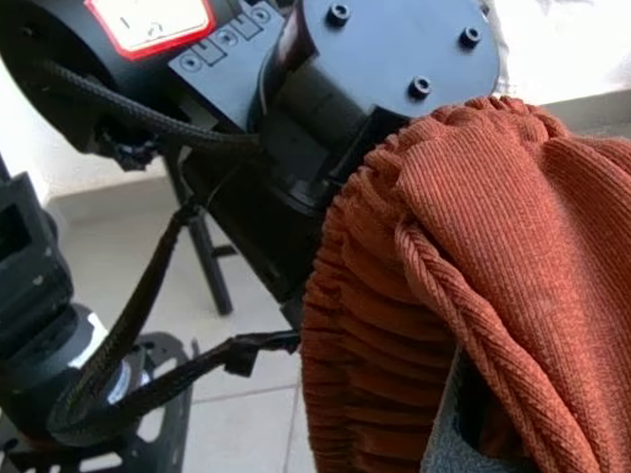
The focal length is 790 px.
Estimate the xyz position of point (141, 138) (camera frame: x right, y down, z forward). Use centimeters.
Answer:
(-5.5, -3.2, 28.1)

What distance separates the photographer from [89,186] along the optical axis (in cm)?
178.1

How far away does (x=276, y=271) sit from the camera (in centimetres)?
28.0

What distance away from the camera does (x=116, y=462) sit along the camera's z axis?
25.17 inches

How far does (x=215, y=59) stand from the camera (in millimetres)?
266

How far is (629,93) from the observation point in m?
1.448

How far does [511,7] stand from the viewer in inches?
36.84

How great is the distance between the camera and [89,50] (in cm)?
26.3

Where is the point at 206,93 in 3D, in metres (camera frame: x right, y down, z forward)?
(-0.032, -0.044, 0.261)

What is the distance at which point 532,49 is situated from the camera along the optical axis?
968 mm

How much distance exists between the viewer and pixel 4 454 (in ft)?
2.134

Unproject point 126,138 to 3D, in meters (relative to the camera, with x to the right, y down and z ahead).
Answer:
(-0.060, -0.032, 0.282)
